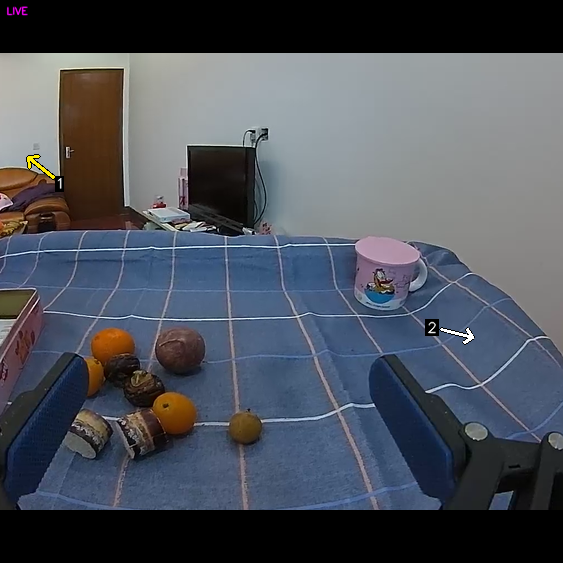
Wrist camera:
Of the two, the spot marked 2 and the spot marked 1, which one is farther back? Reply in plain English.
The spot marked 1 is deeper.

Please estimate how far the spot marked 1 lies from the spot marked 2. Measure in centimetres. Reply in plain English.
I get 448.5 centimetres.

